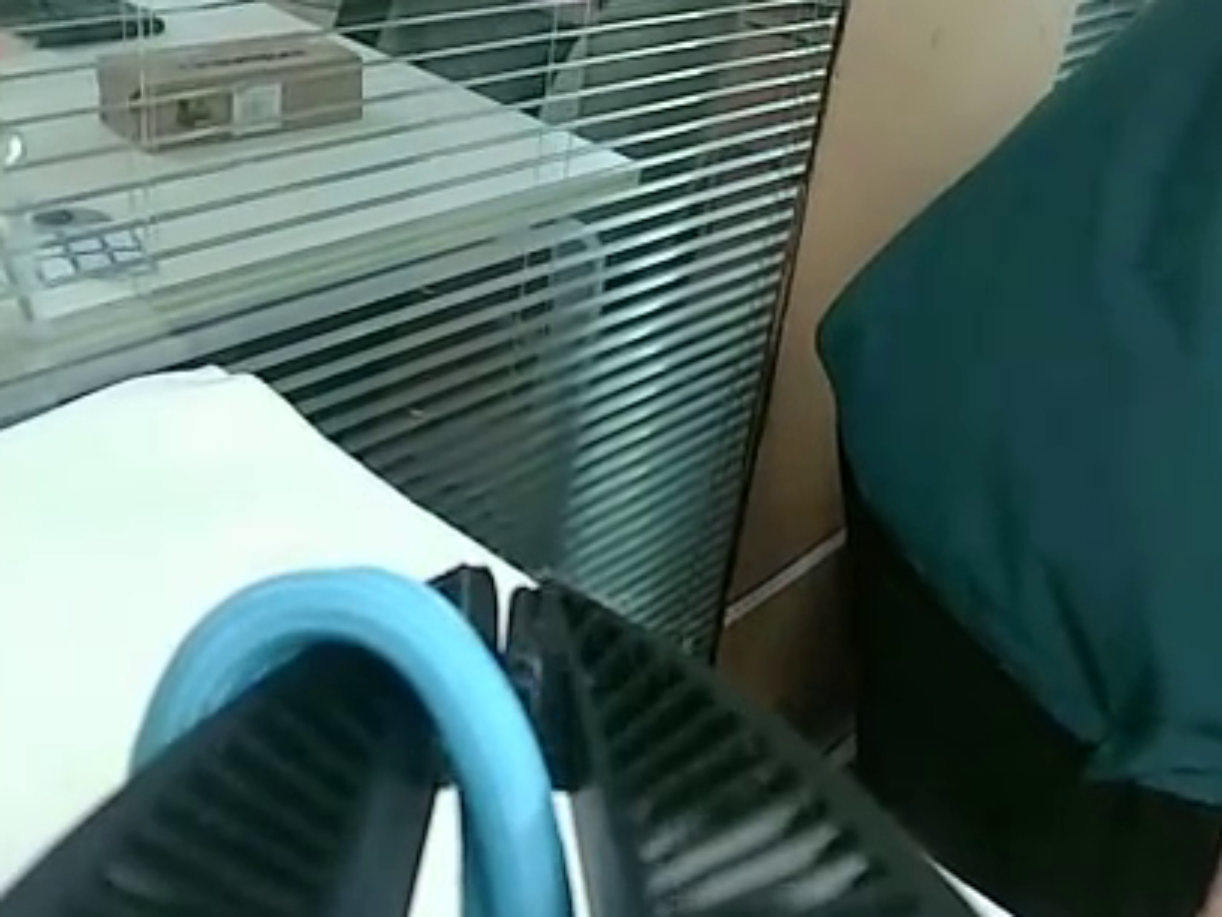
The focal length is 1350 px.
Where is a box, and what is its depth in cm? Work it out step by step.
Pixel: (229, 88)
Edges: (225, 40), (237, 138)
Size in the image = sqrt((237 - 225)**2 + (138 - 40)**2) = 99 px
Physical size ~ 5.5 cm
Distance = focal length * physical size / size in the image = 1350 * 5.5 / 99 = 75.0 cm
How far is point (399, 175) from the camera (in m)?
0.882
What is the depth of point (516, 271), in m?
1.012
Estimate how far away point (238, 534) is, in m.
0.647
